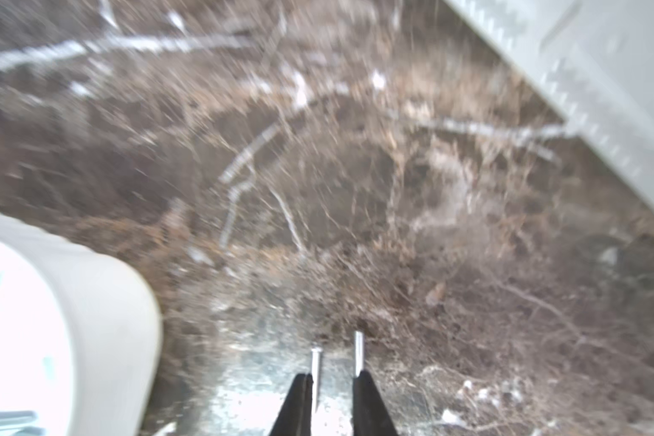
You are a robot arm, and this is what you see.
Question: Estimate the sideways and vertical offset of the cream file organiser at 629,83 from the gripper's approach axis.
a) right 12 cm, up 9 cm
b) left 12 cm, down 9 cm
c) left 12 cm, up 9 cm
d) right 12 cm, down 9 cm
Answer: a

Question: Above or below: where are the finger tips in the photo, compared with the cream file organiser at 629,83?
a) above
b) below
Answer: b

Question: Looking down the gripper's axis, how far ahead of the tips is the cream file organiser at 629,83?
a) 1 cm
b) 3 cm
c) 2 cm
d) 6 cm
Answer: d

